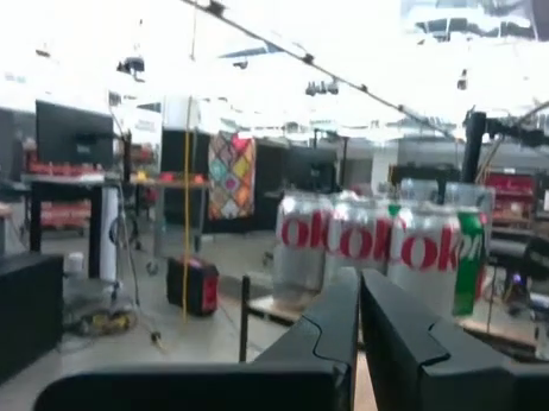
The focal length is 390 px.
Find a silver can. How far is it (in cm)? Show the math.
Position in the image: (424, 245)
Endpoints: (390, 254), (458, 262)
Size in pixels = sqrt((458 - 390)^2 + (262 - 254)^2) = 68 px
Actual size ≈ 6.1 cm
Distance from the camera = focal length * actual size / size in pixels = 390 * 6.1 / 68 = 35.0 cm
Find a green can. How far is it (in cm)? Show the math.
Position in the image: (472, 250)
Endpoints: (468, 315), (472, 209)
Size in pixels = sqrt((472 - 468)^2 + (315 - 209)^2) = 106 px
Actual size ≈ 11.8 cm
Distance from the camera = focal length * actual size / size in pixels = 390 * 11.8 / 106 = 43.4 cm
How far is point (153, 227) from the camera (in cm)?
400.0
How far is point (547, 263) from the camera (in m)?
0.53
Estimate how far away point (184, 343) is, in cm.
248.3
